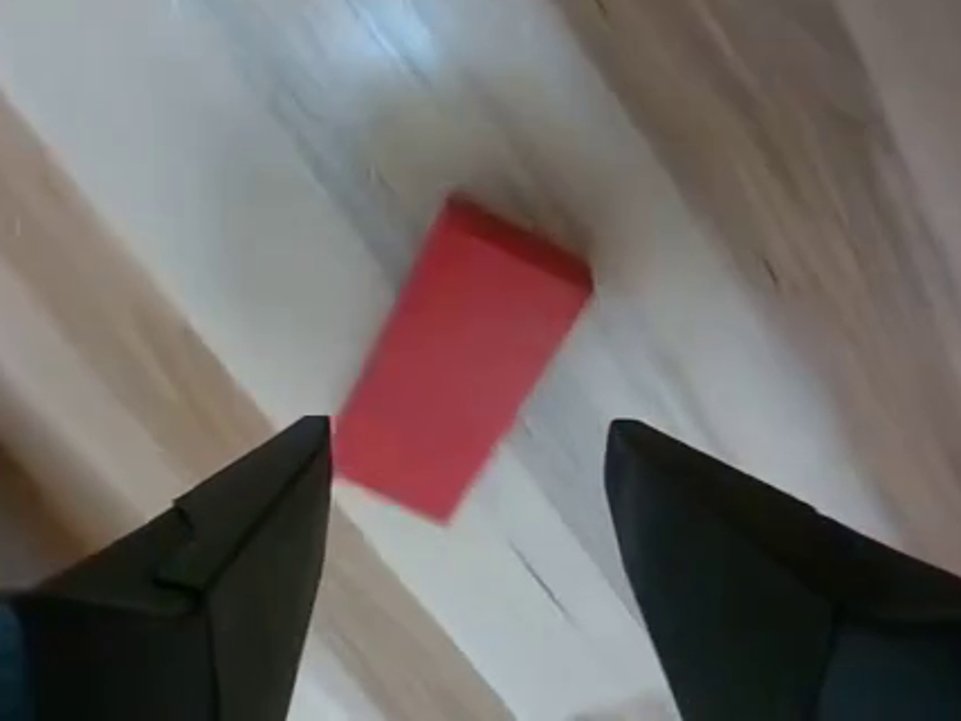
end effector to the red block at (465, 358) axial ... 2.5 cm
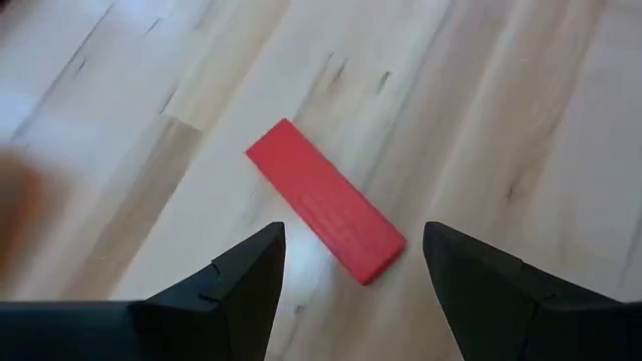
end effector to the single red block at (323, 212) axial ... 4.7 cm
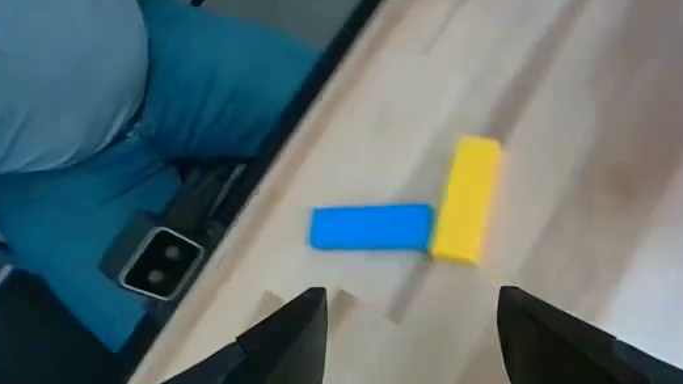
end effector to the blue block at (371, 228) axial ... 14.3 cm
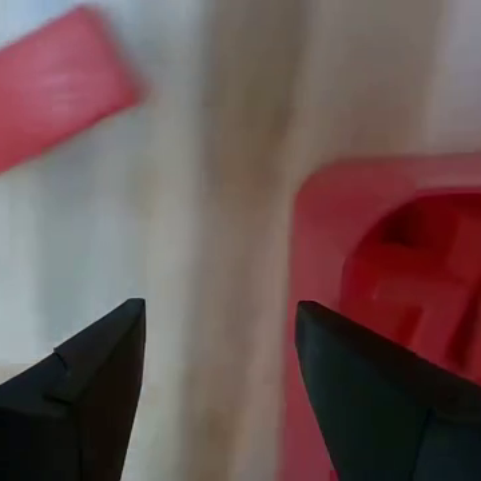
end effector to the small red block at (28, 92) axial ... 3.4 cm
